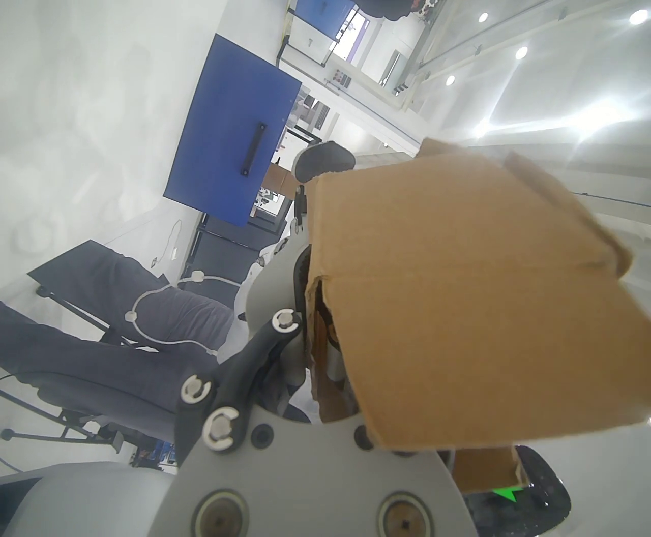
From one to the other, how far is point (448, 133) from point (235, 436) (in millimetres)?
7491

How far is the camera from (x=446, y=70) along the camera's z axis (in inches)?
196.31

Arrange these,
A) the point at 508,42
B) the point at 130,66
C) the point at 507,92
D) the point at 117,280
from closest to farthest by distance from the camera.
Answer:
the point at 130,66
the point at 117,280
the point at 508,42
the point at 507,92

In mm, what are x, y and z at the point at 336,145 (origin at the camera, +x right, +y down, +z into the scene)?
(18, -112, 220)

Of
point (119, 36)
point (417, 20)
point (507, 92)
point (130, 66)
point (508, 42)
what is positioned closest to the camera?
point (119, 36)

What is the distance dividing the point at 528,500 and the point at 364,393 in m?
0.635

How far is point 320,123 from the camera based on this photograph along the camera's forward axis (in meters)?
6.713

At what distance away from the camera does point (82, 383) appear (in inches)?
23.90

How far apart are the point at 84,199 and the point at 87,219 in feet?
0.111

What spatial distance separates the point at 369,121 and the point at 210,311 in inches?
261.95

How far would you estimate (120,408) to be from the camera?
2.101 ft

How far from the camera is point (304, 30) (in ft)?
14.867

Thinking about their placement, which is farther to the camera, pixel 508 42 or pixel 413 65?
pixel 413 65

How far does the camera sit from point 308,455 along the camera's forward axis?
2.40 inches

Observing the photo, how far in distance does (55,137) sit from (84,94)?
1.98 inches

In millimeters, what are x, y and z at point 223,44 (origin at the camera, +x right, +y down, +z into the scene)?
(-212, -510, 525)

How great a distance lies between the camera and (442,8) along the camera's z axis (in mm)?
4637

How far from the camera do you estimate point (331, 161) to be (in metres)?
0.223

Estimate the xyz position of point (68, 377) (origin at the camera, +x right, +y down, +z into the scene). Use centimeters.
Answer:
(-66.0, 29.1, 59.9)

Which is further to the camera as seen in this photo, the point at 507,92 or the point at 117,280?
the point at 507,92

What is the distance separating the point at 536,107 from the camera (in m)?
3.945
